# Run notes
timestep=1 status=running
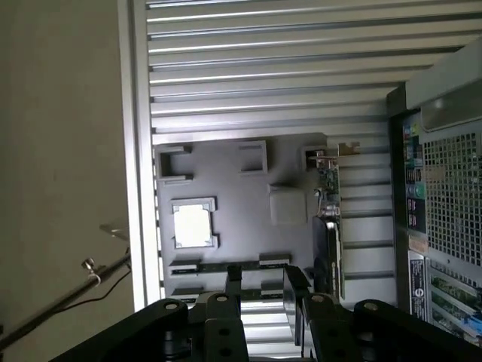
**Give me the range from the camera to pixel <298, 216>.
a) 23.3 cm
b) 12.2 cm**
a) 23.3 cm

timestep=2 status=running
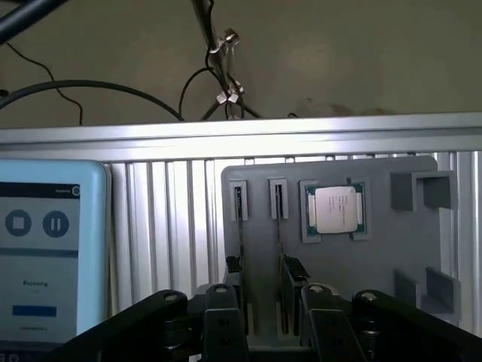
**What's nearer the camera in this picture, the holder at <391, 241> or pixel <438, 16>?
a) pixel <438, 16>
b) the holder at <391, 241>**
b) the holder at <391, 241>

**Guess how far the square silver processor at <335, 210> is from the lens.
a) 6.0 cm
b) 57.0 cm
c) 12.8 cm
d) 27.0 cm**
d) 27.0 cm

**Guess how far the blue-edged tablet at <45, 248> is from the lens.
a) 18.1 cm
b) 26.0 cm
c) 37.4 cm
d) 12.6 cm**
b) 26.0 cm

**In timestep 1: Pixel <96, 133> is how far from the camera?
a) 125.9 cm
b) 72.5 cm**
a) 125.9 cm

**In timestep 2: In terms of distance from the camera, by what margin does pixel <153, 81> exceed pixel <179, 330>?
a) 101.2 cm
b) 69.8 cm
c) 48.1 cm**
a) 101.2 cm

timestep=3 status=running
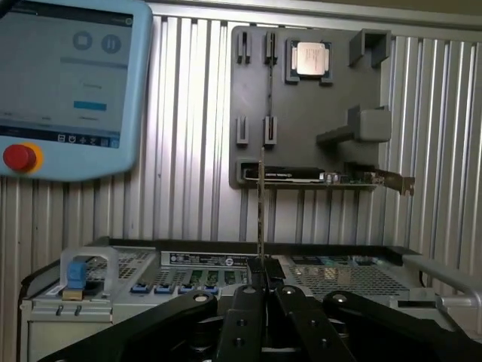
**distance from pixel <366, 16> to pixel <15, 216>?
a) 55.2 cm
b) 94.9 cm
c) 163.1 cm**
a) 55.2 cm

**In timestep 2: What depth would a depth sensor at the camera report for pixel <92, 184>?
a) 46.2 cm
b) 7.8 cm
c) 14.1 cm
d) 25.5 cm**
d) 25.5 cm

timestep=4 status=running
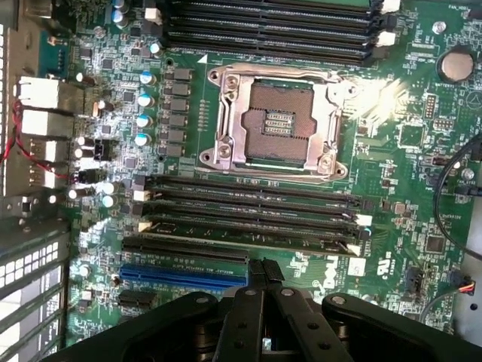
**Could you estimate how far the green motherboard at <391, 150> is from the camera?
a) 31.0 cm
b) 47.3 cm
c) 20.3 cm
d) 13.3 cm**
c) 20.3 cm

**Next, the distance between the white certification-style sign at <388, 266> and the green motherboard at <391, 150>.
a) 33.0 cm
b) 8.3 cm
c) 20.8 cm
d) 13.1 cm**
b) 8.3 cm

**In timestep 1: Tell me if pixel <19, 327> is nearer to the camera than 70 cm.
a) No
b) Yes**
b) Yes

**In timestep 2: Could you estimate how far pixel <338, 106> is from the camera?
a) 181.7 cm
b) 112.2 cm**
b) 112.2 cm

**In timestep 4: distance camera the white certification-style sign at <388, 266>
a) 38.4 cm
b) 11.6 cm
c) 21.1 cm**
c) 21.1 cm

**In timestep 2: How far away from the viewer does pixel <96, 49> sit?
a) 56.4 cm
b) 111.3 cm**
b) 111.3 cm

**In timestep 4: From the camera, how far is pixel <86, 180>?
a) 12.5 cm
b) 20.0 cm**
b) 20.0 cm

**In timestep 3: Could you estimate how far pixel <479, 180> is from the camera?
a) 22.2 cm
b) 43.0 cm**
b) 43.0 cm

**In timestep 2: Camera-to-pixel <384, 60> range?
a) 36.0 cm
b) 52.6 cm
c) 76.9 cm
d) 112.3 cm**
d) 112.3 cm

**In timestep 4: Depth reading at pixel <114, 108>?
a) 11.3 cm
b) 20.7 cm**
b) 20.7 cm

